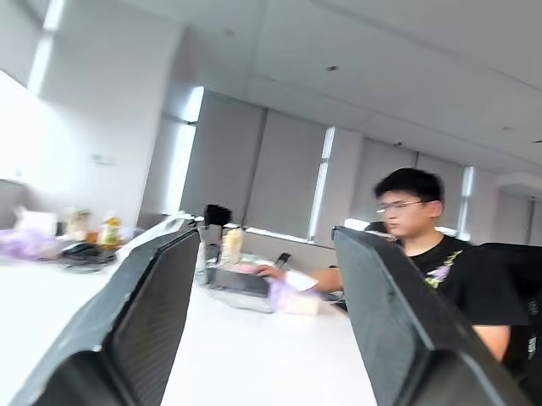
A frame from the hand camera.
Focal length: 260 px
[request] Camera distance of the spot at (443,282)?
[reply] 78.0 centimetres.
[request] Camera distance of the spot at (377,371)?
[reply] 6.9 centimetres.
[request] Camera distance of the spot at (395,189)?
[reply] 88.6 centimetres.
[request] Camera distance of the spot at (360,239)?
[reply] 7.8 centimetres.
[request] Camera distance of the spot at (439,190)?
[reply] 87.5 centimetres.
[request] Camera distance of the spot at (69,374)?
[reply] 4.9 centimetres.
